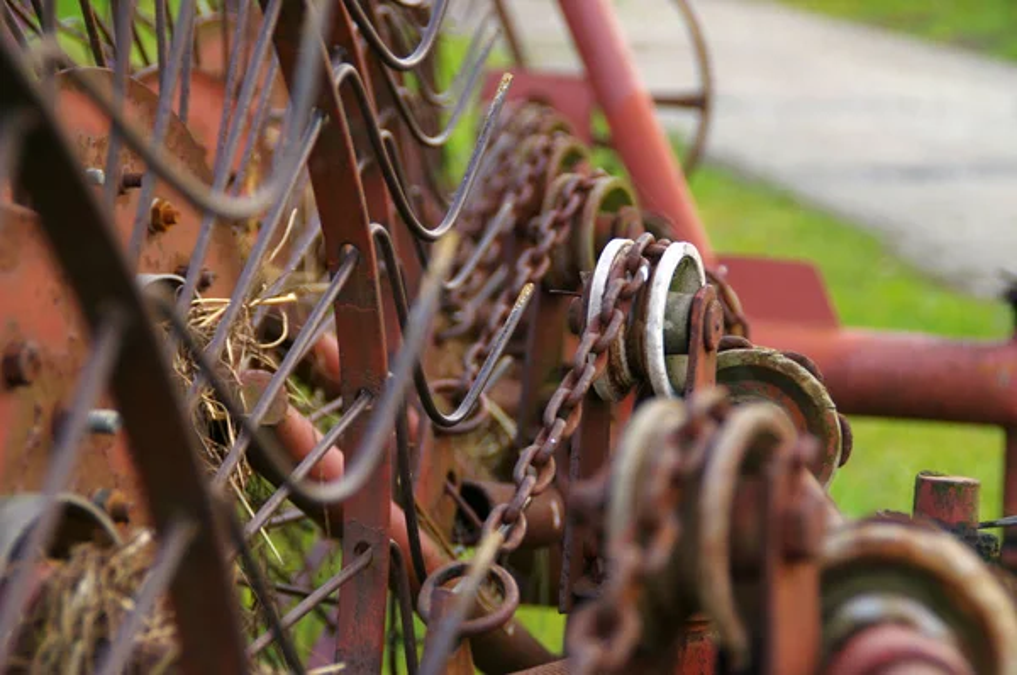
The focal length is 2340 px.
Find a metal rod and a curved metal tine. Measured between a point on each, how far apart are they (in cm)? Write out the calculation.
Metal rod: at (287, 363), depth ≈ 180.5 cm
Curved metal tine: at (383, 407), depth ≈ 150.0 cm
Difference in the image plane ≈ 9.4 cm
Depth difference = 180.5 - 150.0 = 30.5 cm
Total distance = √(difference in the image plane² + depth difference²) = √(9.4² + 30.5²) = 31.9 cm
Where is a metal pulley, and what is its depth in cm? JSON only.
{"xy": [658, 323], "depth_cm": 172.4}
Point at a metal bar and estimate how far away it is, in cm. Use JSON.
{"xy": [256, 251], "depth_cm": 177.5}
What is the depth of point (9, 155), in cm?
127.1
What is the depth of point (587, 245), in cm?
226.0
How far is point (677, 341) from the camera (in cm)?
174.1
